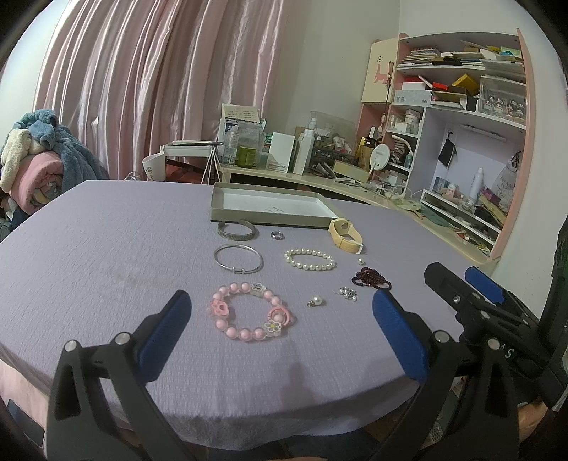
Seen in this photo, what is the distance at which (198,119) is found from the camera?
103.0 centimetres

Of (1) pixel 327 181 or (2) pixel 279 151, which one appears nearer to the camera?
(2) pixel 279 151

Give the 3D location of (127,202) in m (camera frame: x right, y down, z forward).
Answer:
(-0.355, -0.067, 0.405)

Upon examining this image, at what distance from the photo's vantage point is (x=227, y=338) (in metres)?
0.19

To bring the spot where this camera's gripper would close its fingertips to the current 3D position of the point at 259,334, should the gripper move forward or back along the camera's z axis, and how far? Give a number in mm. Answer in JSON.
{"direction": "forward", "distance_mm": 61}

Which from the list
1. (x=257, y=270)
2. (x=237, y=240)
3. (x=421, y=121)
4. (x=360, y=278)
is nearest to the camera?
(x=257, y=270)

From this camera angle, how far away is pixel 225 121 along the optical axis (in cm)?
93.2

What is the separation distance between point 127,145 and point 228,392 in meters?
1.32

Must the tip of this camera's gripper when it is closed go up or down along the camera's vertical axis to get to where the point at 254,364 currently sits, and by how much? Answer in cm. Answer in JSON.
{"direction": "down", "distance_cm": 8.3}

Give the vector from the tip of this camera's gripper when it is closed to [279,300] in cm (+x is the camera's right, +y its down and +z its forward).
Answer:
(-0.3, 4.4, 10.8)

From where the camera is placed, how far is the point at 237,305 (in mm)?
231

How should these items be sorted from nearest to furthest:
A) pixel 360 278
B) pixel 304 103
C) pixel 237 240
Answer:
1. pixel 360 278
2. pixel 237 240
3. pixel 304 103

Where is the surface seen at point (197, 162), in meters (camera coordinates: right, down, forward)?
(-0.471, -0.383, 1.093)

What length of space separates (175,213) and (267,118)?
105.0 centimetres

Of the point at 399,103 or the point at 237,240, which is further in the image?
the point at 399,103

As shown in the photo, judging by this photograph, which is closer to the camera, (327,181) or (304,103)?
(327,181)

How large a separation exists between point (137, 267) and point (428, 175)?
138.0 centimetres

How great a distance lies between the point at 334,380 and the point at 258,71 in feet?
4.54

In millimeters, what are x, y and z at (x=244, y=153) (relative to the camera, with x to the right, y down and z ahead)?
(-172, -352, 925)

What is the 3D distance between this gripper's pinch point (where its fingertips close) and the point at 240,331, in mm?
93

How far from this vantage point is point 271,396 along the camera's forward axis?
0.461 ft

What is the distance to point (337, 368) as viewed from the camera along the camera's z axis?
17.4cm

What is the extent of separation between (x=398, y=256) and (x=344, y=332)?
280 millimetres

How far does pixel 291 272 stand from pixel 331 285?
0.06 m

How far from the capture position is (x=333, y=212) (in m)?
0.55

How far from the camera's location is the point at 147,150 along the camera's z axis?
100.5cm

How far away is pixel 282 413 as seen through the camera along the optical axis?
5.01 inches
